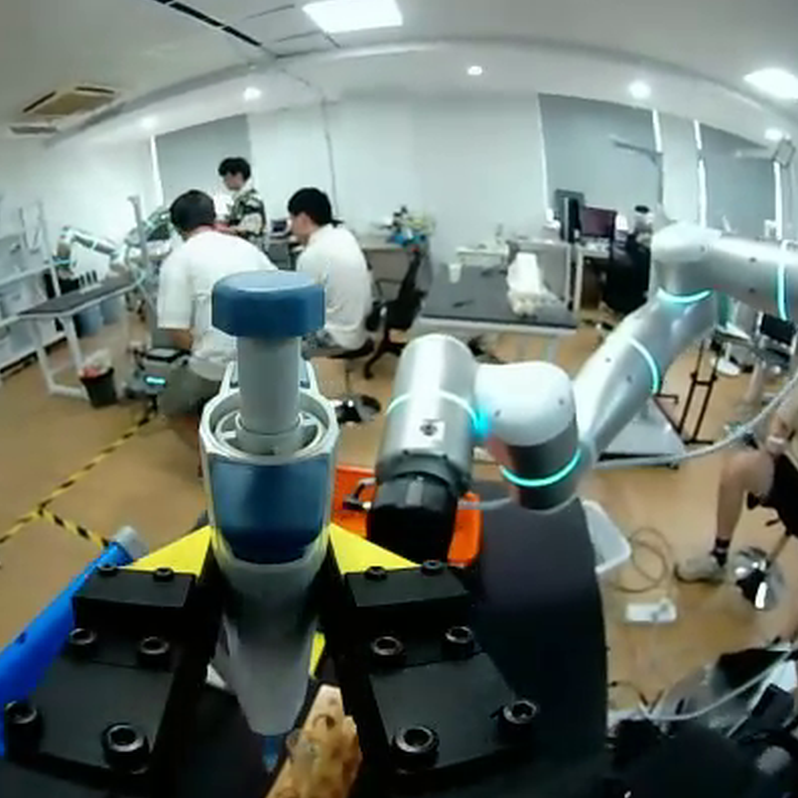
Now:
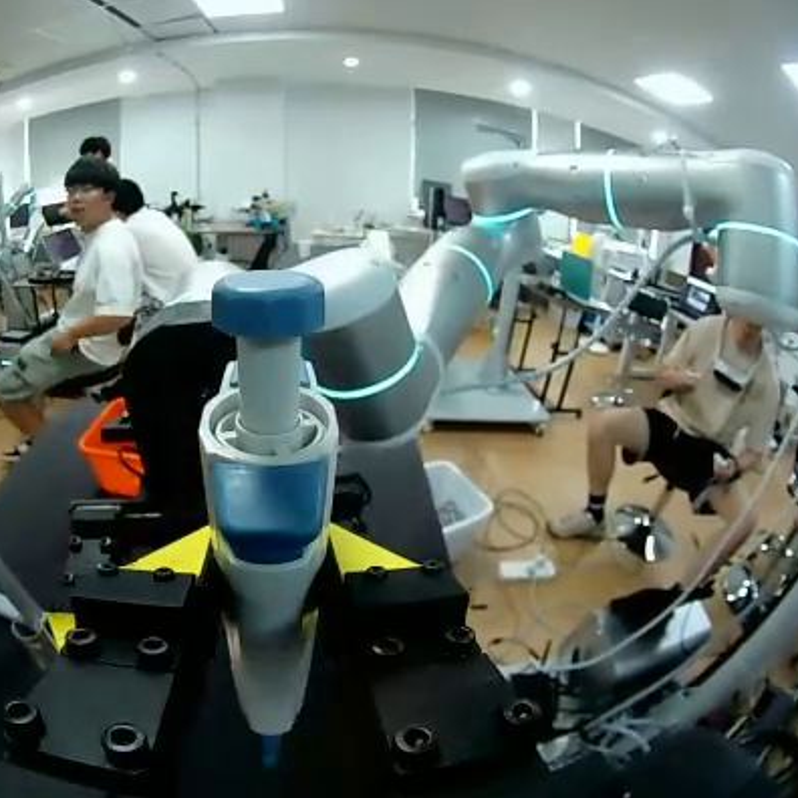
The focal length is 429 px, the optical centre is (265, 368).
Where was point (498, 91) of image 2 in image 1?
[619, 93]
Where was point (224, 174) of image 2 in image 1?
[358, 188]
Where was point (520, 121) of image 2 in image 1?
[644, 124]
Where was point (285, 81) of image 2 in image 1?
[410, 91]
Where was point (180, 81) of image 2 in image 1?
[305, 96]
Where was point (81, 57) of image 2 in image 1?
[204, 77]
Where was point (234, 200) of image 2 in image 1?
[374, 216]
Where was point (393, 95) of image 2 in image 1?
[520, 103]
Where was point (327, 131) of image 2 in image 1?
[458, 142]
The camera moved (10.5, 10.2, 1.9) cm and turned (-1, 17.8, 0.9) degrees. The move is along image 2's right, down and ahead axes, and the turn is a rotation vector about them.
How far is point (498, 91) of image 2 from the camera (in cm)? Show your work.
In image 1: (619, 93)
Lens distortion: too large to triangulate
Depth ≈ 362.5 cm
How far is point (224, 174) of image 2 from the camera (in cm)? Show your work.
In image 1: (358, 188)
Lens distortion: too large to triangulate
Depth ≈ 483.3 cm
